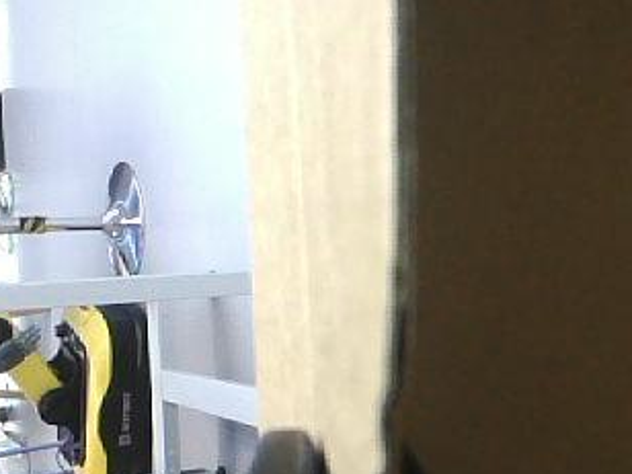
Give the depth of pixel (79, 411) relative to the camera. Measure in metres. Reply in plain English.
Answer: That's 2.60 meters.
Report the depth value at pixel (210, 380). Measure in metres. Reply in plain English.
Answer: 2.17 meters.
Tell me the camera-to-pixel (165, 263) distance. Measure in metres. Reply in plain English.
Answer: Depth: 2.75 meters.
